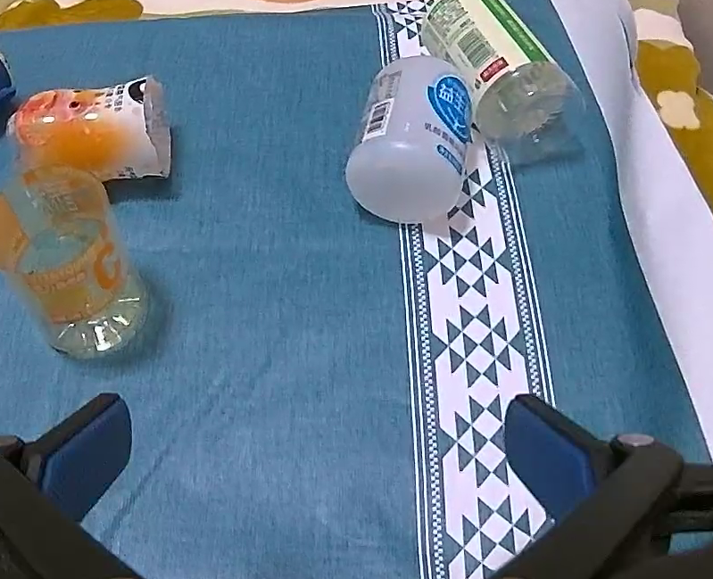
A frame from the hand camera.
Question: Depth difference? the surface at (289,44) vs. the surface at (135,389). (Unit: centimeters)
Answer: I'd say 13.3 cm.

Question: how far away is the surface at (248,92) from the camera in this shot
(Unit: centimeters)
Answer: 41.2 cm.

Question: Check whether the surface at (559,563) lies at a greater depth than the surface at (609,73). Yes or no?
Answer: No.

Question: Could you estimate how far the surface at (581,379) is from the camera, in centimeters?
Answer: 31.6 cm, roughly.

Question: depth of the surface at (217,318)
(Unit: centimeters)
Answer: Maybe 32.9 cm.

